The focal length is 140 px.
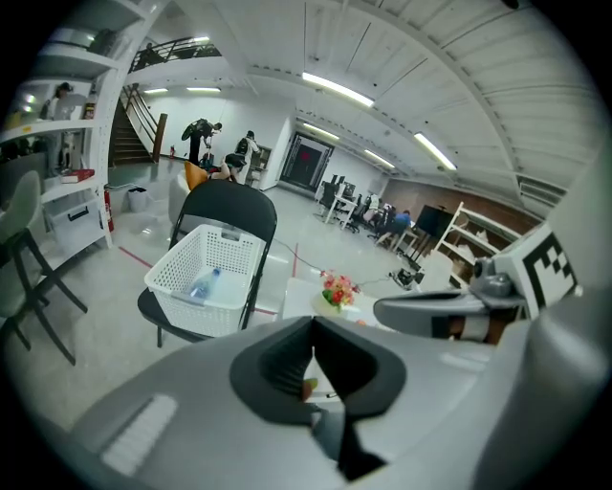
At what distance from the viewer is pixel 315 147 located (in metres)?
4.84

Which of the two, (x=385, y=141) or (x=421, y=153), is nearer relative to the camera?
(x=421, y=153)

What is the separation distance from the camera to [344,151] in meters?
4.82

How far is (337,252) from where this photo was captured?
2.36m

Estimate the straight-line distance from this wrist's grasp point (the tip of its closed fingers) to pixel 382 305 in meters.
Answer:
0.07

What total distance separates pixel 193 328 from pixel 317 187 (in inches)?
223.89

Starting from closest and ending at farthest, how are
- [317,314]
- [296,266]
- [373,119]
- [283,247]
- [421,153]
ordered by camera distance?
[317,314]
[296,266]
[283,247]
[373,119]
[421,153]

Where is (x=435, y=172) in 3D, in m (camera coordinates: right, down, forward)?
(3.984, -2.296, 3.458)

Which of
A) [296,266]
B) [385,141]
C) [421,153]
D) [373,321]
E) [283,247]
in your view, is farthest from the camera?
[385,141]

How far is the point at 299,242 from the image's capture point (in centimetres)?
213.4

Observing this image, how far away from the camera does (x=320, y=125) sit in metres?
3.88

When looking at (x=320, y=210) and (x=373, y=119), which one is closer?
(x=373, y=119)

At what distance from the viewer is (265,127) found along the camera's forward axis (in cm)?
321.2

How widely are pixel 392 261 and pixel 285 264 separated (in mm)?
2681

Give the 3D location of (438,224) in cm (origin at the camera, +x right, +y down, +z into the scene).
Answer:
(327.3, -51.5, 296.9)

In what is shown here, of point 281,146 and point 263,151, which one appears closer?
point 263,151

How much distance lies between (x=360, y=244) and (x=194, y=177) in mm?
3176

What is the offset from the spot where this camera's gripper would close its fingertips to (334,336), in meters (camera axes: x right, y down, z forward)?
(0.006, 0.003, -0.031)

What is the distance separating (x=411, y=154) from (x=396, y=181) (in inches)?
85.94

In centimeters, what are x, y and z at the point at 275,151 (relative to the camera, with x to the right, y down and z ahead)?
(-100.3, -266.8, 366.4)

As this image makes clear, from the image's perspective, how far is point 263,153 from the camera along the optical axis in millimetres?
3498

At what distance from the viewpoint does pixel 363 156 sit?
4815 mm

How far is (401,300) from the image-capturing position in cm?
12.2

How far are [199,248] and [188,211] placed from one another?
180 millimetres

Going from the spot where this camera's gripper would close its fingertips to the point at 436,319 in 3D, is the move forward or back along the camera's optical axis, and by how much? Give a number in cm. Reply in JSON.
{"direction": "back", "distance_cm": 2.9}

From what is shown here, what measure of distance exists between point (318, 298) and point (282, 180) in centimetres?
561.1

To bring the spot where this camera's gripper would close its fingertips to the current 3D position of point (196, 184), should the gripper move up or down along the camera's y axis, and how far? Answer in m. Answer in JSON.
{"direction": "up", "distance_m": 0.690}
